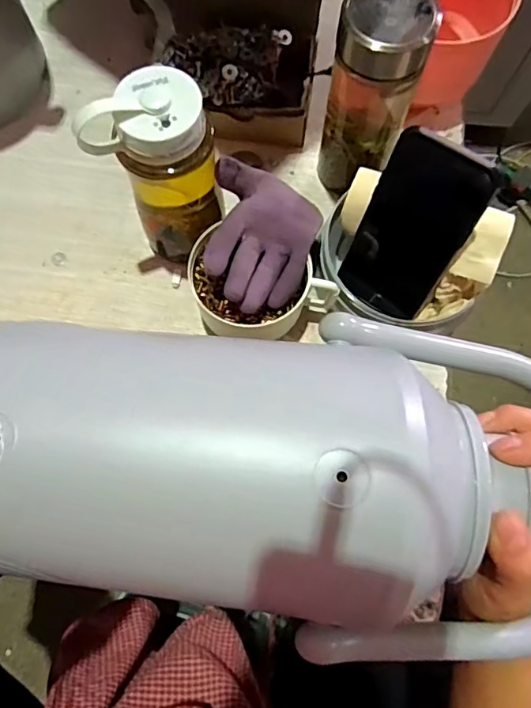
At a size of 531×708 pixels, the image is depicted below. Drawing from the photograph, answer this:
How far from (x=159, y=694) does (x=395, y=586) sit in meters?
0.435

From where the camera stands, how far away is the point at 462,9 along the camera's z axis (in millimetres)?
556

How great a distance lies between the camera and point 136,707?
532mm

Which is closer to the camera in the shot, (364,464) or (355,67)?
(364,464)

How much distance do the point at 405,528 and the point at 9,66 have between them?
1.954ft

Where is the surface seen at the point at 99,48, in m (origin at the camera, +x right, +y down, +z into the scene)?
(-0.197, -0.364, 0.593)

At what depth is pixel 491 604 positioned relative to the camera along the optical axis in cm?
29.0

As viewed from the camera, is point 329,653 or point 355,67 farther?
point 355,67

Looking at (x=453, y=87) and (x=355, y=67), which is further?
(x=453, y=87)

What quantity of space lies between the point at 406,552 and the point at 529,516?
3.24 inches

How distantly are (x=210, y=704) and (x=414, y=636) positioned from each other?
350mm

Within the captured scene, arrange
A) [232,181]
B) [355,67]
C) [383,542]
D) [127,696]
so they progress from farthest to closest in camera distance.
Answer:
[127,696] > [232,181] > [355,67] > [383,542]

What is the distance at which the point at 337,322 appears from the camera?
12.98 inches

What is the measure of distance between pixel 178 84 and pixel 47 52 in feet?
1.099

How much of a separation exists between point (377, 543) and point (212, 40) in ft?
1.621

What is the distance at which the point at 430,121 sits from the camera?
586mm

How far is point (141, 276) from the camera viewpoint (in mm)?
527

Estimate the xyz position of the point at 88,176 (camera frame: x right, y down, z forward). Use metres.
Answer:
(-0.197, -0.199, 0.557)

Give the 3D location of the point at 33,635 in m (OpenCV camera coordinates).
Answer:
(-0.475, 0.573, 1.039)

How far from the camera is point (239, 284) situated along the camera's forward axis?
42.7 centimetres

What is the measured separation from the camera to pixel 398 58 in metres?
0.391

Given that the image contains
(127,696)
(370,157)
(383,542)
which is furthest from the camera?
(127,696)

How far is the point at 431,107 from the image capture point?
0.568 meters
